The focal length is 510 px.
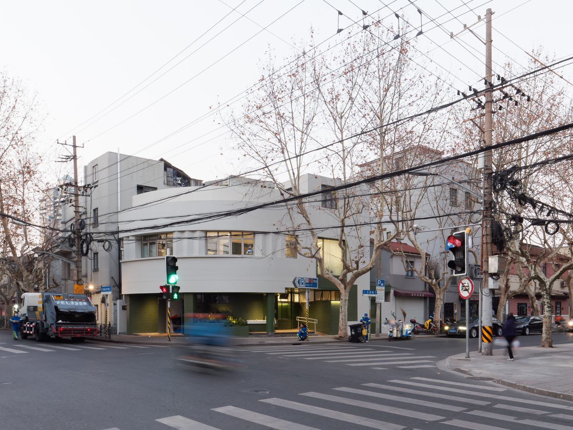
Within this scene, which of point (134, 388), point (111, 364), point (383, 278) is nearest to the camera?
point (134, 388)

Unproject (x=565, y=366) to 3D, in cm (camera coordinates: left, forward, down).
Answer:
(-898, 1665, 487)

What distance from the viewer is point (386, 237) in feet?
145

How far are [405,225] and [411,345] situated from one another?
1236 cm

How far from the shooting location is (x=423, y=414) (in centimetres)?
887

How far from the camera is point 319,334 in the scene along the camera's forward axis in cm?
3387

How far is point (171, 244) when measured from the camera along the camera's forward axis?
104ft

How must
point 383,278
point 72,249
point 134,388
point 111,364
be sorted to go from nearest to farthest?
point 134,388 < point 111,364 < point 72,249 < point 383,278

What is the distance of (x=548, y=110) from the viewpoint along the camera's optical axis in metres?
24.7

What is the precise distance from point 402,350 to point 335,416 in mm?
14833

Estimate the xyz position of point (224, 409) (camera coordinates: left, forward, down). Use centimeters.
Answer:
(110, 904, 346)

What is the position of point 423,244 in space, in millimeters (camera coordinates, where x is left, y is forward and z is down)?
(-12481, 46741, 2681)

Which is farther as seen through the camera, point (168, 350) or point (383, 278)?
point (383, 278)

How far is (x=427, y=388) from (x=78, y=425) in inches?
302

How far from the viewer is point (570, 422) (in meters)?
8.60

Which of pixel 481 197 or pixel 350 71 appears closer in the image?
pixel 481 197

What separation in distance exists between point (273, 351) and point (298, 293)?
533 inches

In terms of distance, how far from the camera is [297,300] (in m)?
35.2

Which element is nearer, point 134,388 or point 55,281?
point 134,388

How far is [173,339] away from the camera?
26.9 meters

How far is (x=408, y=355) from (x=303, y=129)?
12.9 metres

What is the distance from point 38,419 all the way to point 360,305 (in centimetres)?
2956

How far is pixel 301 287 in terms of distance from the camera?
1161 inches
